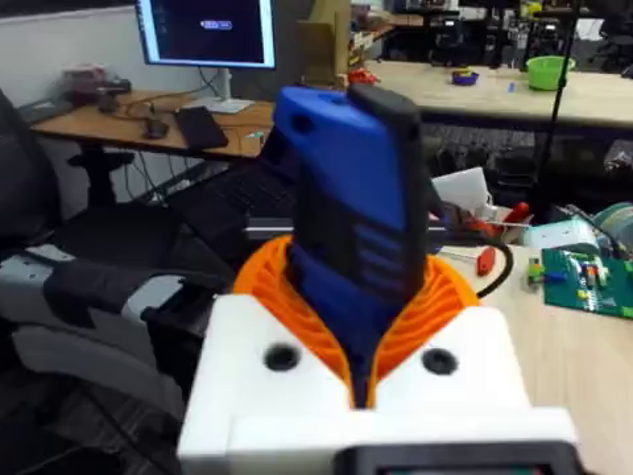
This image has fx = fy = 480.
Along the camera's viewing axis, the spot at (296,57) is 2.29 m out.
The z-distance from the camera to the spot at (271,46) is 1.79 m.
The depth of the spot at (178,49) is 1.95 m.
